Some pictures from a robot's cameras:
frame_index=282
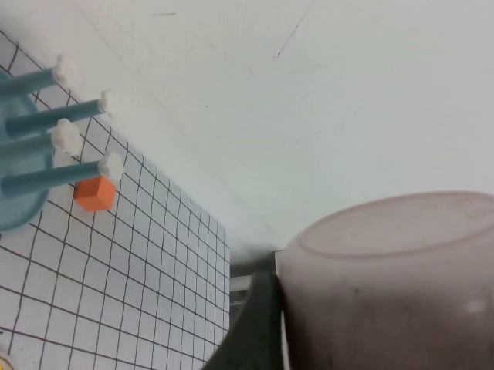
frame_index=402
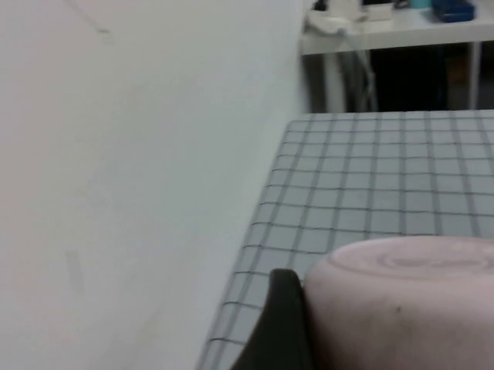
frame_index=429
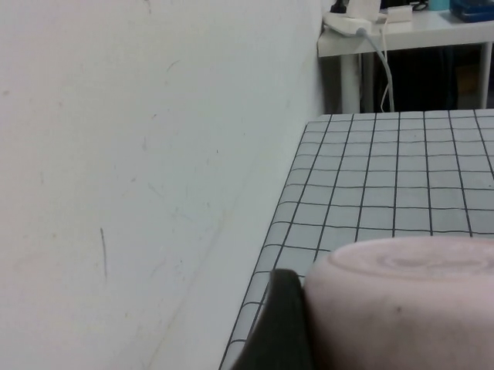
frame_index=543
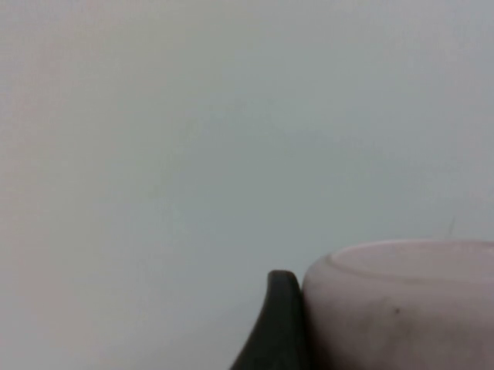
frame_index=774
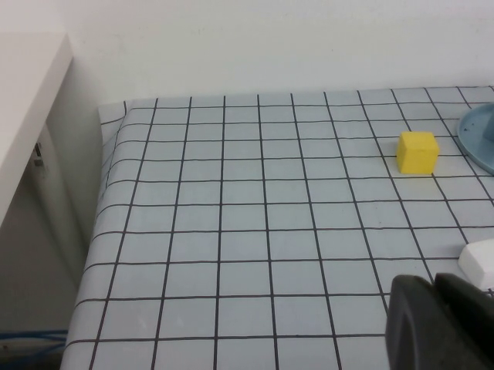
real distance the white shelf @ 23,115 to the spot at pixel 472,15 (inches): 24.8
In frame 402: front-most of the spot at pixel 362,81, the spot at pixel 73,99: spot at pixel 73,99
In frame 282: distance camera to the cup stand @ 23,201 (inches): 22.2
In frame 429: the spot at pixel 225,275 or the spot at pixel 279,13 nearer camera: spot at pixel 225,275
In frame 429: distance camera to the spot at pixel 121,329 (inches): 10.1
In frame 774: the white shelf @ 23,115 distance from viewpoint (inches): 20.4
